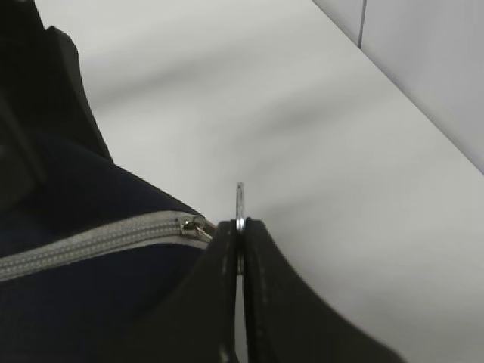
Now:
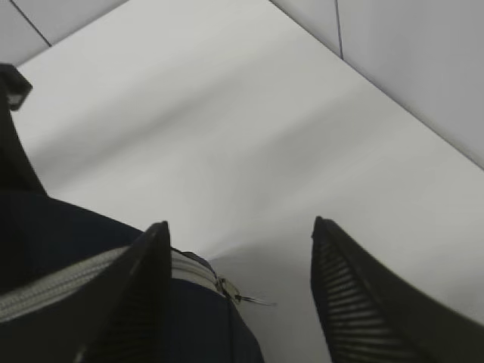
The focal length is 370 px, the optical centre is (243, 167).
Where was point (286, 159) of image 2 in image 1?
[295, 145]
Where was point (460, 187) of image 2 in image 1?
[470, 198]
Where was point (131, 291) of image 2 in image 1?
on the gripper
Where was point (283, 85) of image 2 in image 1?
[298, 69]
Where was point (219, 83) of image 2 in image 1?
[231, 57]
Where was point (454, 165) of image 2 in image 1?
[465, 175]
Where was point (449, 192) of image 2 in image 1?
[458, 201]
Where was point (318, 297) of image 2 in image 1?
on the gripper
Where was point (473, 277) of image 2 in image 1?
[474, 288]
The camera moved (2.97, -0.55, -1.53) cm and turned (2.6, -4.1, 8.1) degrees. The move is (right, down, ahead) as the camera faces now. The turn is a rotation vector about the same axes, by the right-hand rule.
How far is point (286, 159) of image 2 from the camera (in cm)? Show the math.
Same point in image 1: (295, 145)
Lens distortion: small
Corrected for the turn = (295, 145) rotated by (-2.6, 4.1, -8.1) degrees = (320, 153)
Shift in x = 320 − 286 = 34 px
Pixels from centre = 320 − 243 = 77 px
Depth = (focal length × move right − pixels from centre × move ahead) / shift = (370 × 2.97 − 77 × (-1.53)) / 34 = (1098.9 − (-117.81)) / 34 = 1216.71 / 34 = 35.8 cm
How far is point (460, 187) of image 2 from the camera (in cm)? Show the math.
Same point in image 1: (470, 198)
Lens distortion: small
Corrected for the turn = (470, 198) rotated by (-2.6, 4.1, -8.1) degrees = (512, 181)
Shift in x = 512 − 460 = 52 px
Pixels from centre = 512 − 243 = 269 px
Depth = (focal length × move right − pixels from centre × move ahead) / shift = (370 × 2.97 − 269 × (-1.53)) / 52 = (1098.9 − (-411.57)) / 52 = 1510.47 / 52 = 29.0 cm
